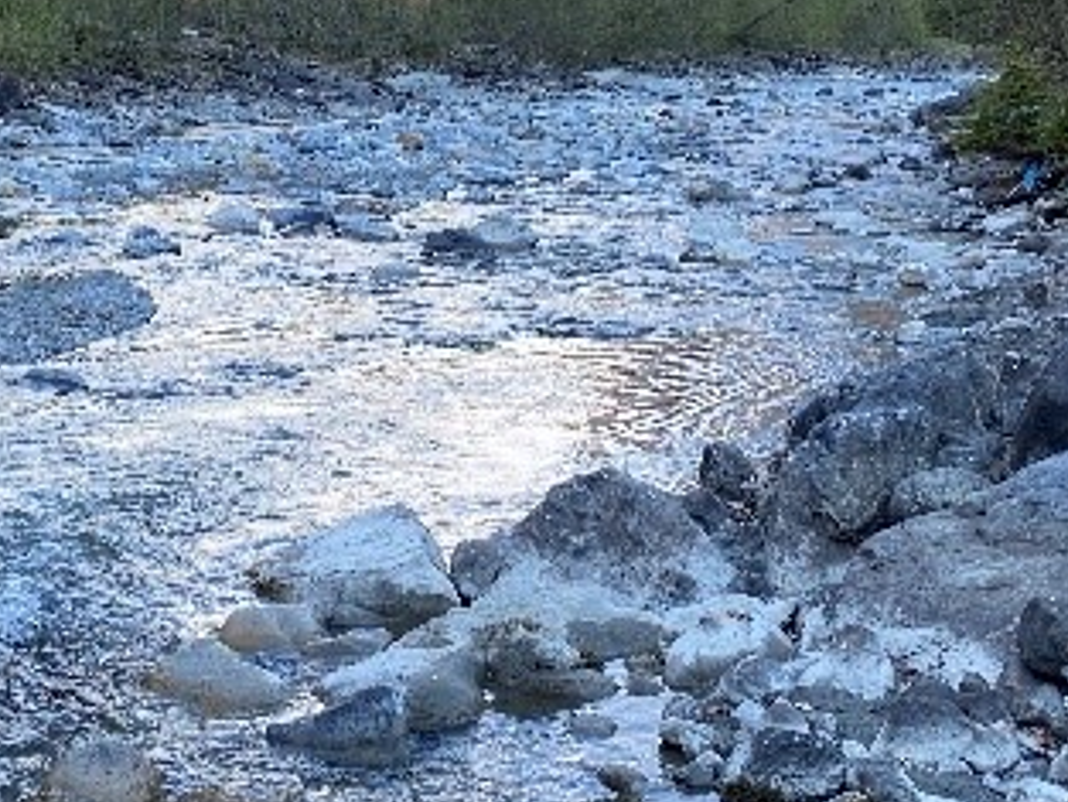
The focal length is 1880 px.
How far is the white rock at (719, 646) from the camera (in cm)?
471.9
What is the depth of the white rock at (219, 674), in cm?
458.2
